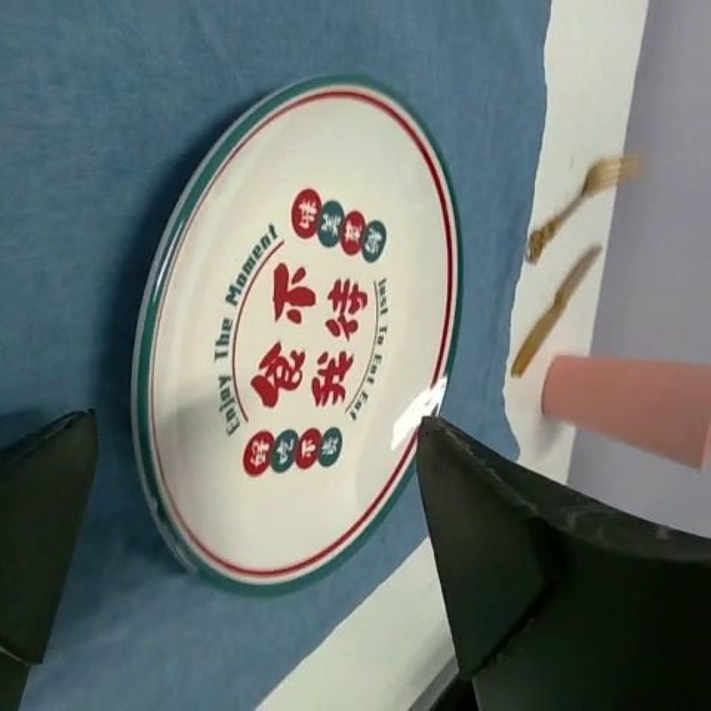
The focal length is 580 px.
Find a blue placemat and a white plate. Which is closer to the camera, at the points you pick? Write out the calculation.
Blue placemat: pixel (8, 151), depth ≈ 13.8 cm
White plate: pixel (296, 326), depth ≈ 23.1 cm
Comparison: 13.8 < 23.1
Closer: blue placemat
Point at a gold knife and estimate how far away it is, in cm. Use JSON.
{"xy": [533, 341], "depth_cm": 47.0}
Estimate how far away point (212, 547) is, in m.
0.206
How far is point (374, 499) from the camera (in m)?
0.282
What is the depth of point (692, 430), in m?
0.445
